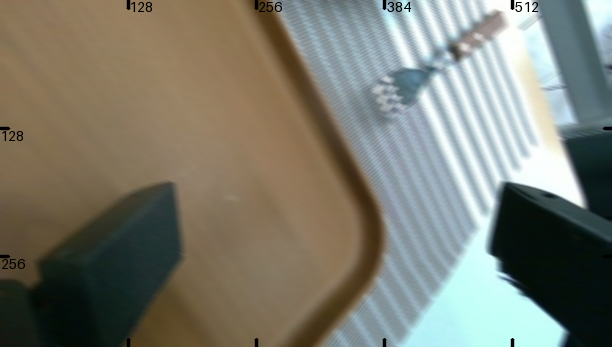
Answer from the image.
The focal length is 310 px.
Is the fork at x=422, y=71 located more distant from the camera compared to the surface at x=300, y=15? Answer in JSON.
{"result": true}

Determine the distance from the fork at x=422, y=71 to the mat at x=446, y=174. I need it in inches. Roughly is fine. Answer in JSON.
{"result_in": 3}

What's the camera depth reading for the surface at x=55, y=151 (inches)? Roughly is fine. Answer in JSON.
{"result_in": 4}

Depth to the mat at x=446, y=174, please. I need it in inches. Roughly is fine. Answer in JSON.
{"result_in": 9}

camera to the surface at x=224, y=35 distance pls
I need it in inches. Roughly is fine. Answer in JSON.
{"result_in": 5}

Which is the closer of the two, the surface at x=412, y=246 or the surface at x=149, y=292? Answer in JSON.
{"result": "surface at x=149, y=292"}

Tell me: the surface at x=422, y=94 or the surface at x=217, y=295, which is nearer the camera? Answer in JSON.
{"result": "surface at x=217, y=295"}

